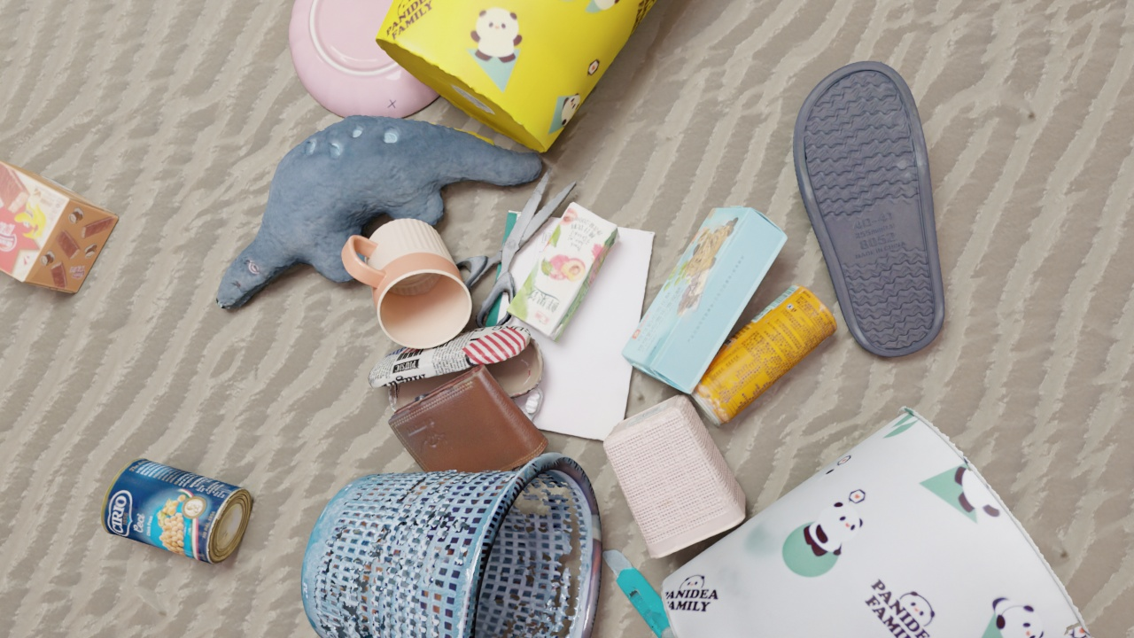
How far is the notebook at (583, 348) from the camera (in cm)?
79.6
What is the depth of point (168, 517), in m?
0.74
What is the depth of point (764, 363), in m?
0.72
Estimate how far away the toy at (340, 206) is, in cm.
79.6
